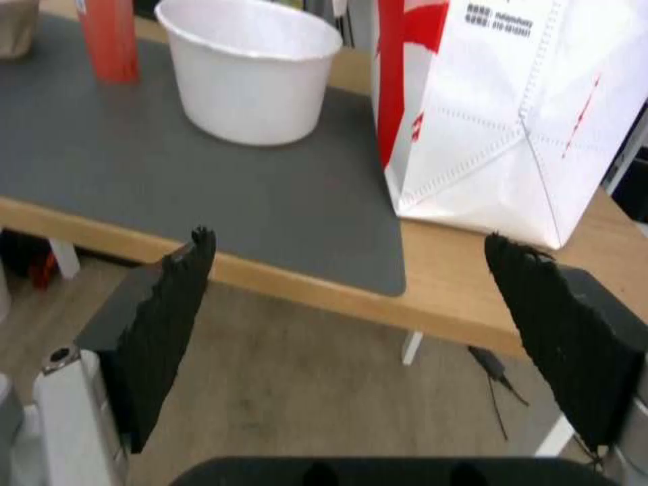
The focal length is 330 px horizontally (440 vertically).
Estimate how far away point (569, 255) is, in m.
0.388
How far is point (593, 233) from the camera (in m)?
0.434
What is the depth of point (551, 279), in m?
0.091
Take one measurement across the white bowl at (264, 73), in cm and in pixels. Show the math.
Actual size ≈ 18.6 cm
Edges: (175, 73), (329, 73)
Size in the image = 329 - 175 = 154 px
